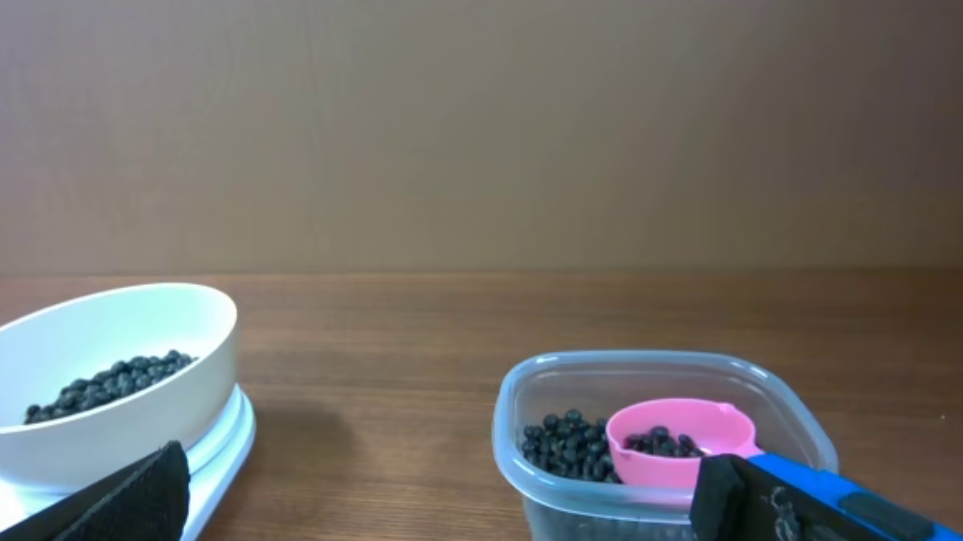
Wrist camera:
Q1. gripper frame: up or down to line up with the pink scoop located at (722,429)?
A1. Down

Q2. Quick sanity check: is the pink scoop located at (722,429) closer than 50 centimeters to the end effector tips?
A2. Yes

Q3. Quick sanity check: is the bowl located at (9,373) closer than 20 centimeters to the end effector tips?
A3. No

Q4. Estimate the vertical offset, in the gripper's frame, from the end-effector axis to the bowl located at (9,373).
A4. Down by 12.7 centimeters

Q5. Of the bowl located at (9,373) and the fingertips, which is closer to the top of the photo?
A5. The bowl located at (9,373)

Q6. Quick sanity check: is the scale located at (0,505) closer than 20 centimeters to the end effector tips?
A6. No

